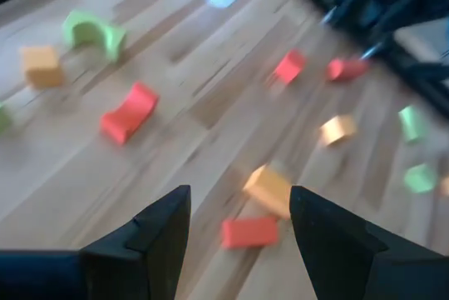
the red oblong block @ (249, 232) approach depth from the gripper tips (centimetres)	15.1
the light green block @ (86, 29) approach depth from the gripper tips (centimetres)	24.0
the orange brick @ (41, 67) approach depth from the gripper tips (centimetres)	18.0
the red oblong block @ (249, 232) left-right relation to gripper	right
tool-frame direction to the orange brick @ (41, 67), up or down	up
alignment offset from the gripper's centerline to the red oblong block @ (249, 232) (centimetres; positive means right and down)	2.1, 12.8
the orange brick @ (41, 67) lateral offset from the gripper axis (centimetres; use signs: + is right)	-18.8
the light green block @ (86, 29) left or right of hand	left
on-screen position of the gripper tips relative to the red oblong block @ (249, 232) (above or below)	above
